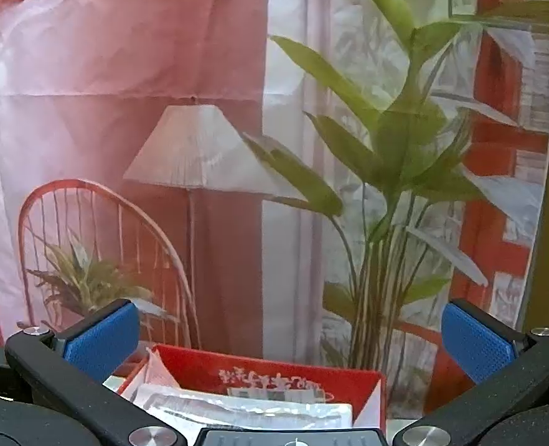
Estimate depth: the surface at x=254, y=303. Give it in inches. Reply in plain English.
The depth is 28.3 inches.
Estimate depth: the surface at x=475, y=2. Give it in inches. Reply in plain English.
The depth is 19.6 inches.
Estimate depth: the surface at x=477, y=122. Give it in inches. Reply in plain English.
The depth is 21.5 inches.
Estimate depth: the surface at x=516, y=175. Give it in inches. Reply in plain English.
The depth is 21.6 inches.
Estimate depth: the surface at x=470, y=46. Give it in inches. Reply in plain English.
The depth is 20.4 inches.
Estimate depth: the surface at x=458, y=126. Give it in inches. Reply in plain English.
The depth is 21.8 inches.
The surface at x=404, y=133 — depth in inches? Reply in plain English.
The depth is 22.8 inches.
